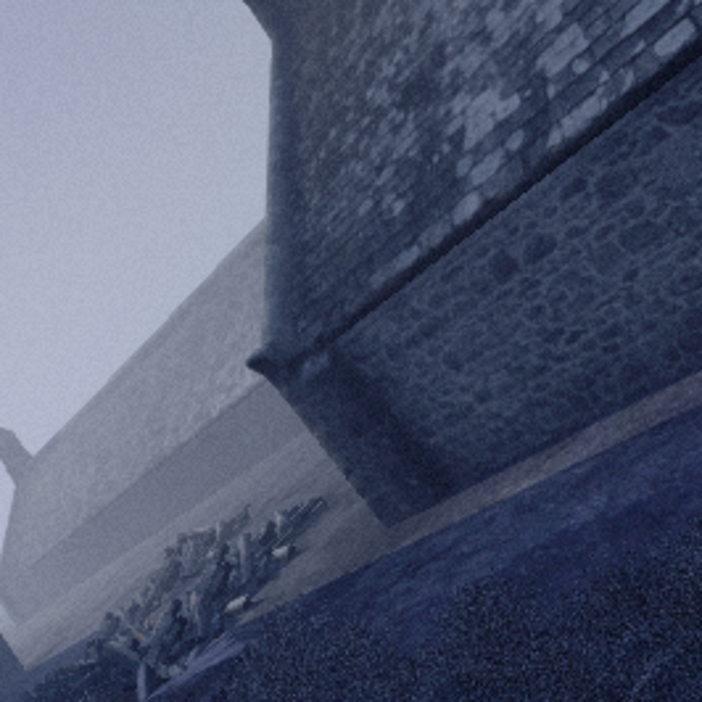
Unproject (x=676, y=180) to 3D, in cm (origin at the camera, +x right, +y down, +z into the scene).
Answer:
(342, -190, 950)

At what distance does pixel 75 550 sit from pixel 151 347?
1398cm

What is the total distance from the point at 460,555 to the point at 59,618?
122ft

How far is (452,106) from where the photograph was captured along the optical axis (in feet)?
38.0

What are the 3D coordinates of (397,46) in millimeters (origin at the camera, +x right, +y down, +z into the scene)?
(710, -4936, 13227)

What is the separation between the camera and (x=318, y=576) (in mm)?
14040

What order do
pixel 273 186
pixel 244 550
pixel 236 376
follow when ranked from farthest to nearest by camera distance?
pixel 236 376
pixel 244 550
pixel 273 186

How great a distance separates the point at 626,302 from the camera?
1044 cm

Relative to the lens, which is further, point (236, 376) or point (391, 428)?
point (236, 376)

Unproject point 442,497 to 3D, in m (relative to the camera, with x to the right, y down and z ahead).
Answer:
(1.20, 1.99, 12.95)

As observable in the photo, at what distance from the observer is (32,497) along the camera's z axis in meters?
61.4

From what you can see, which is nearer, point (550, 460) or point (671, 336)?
point (671, 336)

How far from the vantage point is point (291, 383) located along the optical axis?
43.7ft

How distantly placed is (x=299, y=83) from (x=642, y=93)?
327 inches

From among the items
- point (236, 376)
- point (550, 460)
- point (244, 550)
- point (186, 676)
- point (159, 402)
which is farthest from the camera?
point (159, 402)

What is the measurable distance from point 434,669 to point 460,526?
405 centimetres

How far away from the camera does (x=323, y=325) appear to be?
1284 centimetres

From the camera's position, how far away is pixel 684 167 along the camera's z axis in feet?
30.8

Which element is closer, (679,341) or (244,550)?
(679,341)

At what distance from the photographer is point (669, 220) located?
9743 millimetres

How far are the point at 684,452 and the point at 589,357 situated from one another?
2.57m

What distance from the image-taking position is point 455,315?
38.4 ft

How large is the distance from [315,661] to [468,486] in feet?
12.4
